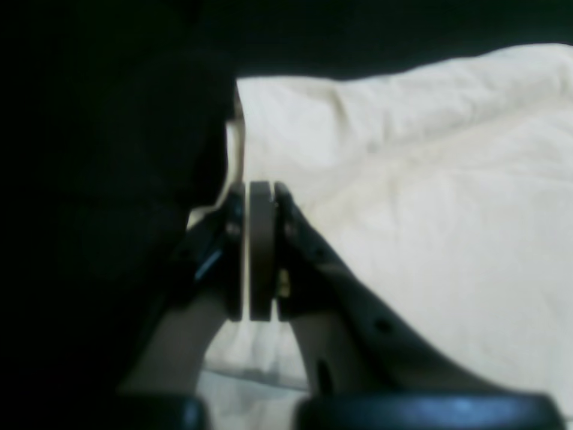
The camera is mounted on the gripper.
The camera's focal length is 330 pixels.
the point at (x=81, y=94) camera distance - 8in
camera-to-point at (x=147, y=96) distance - 8in
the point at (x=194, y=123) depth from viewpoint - 8in
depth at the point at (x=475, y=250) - 9in
